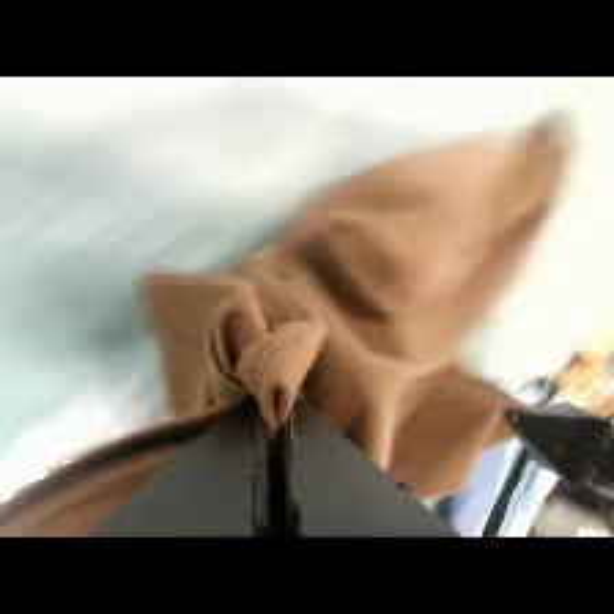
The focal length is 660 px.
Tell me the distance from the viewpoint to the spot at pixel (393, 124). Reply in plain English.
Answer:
The spot at pixel (393, 124) is at a depth of 14.7 inches.
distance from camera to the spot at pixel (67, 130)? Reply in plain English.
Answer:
The distance between the lens and the spot at pixel (67, 130) is 8.4 inches.
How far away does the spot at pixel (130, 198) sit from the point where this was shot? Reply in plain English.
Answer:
The depth at the spot at pixel (130, 198) is 9.8 inches.
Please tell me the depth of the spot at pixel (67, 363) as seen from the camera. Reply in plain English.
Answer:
The spot at pixel (67, 363) lies at roughly 10.1 inches from the camera.
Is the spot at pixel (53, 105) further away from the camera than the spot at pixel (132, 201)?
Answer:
Nope.
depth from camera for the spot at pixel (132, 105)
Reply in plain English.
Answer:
From the viewpoint of this photo, the spot at pixel (132, 105) is 9.1 inches away.
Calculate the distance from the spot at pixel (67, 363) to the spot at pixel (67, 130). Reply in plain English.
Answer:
The distance of the spot at pixel (67, 363) from the spot at pixel (67, 130) is about 3.6 inches.
